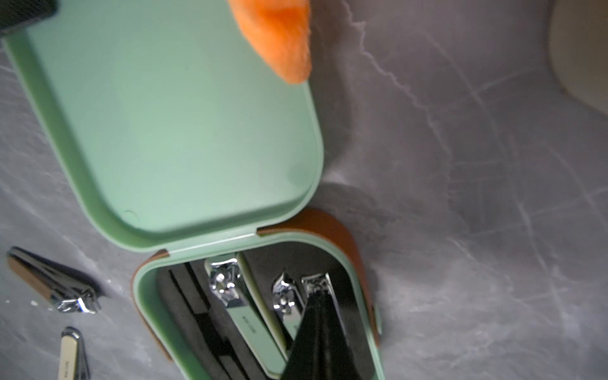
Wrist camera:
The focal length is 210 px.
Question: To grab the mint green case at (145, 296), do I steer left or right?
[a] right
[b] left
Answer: b

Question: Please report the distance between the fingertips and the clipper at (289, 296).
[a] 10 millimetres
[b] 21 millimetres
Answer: a

